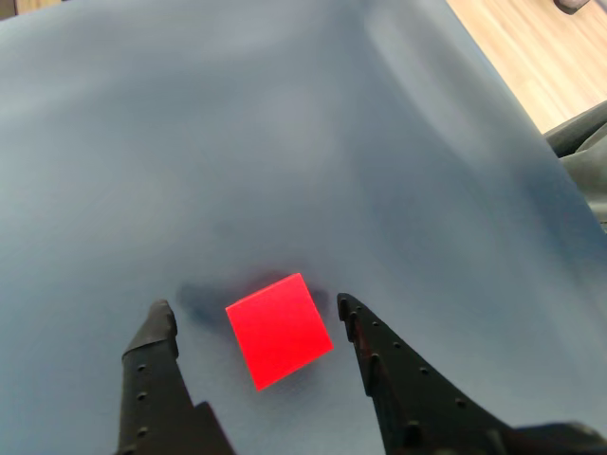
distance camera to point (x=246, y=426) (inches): 5.0
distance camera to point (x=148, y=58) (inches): 6.2
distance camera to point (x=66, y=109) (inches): 5.8
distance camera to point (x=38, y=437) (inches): 4.5
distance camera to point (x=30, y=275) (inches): 5.1
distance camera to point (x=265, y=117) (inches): 6.3
